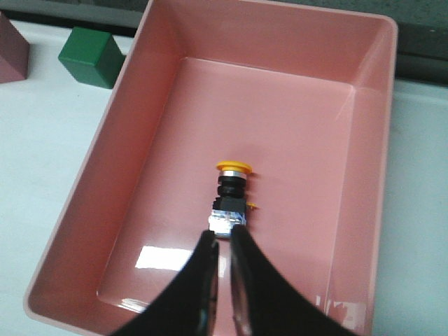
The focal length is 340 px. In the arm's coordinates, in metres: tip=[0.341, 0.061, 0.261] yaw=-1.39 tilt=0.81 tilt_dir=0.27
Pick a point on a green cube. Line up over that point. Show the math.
Green cube: pixel (91, 55)
Going straight down, the gripper lands at: (228, 253)
Offset right in the image: about -0.159 m
Offset up in the image: about 0.252 m
Image right, in the arm's axes = (cos(yaw), sin(yaw)) = (cos(-1.39), sin(-1.39)) = (0.180, -0.984)
Image up, in the arm's axes = (-sin(yaw), cos(yaw)) = (0.984, 0.180)
Move = offset right * image right + offset up * image up = -0.159 * (0.180, -0.984) + 0.252 * (0.984, 0.180) = (0.219, 0.202) m
New position = tip + move = (0.341, 0.061) + (0.219, 0.202) = (0.560, 0.263) m
Length of the move = sqrt(0.219^2 + 0.202^2) = 0.298 m
Lined up to begin with (within 0.02 m)? 0.298 >= 0.02, so no
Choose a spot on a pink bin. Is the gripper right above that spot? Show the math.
Pink bin: pixel (277, 87)
Going straight down, the gripper lands at: (228, 253)
Offset right in the image: about 0.044 m
Offset up in the image: about 0.231 m
Image right, in the arm's axes = (cos(yaw), sin(yaw)) = (cos(-1.39), sin(-1.39)) = (0.180, -0.984)
Image up, in the arm's axes = (-sin(yaw), cos(yaw)) = (0.984, 0.180)
Move = offset right * image right + offset up * image up = 0.044 * (0.180, -0.984) + 0.231 * (0.984, 0.180) = (0.235, -0.002) m
New position = tip + move = (0.341, 0.061) + (0.235, -0.002) = (0.576, 0.059) m
Length of the move = sqrt(0.235^2 + (-0.002)^2) = 0.235 m
Lined up (within 0.02 m)? 0.235 >= 0.02, so no
